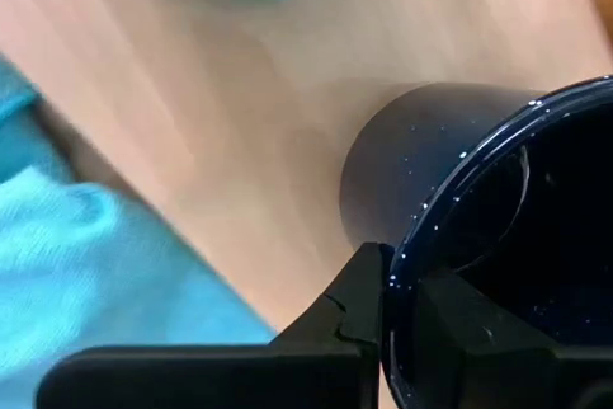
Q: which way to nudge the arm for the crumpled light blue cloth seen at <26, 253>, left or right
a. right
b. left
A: b. left
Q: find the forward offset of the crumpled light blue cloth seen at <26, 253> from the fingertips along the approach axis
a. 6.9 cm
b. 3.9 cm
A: b. 3.9 cm
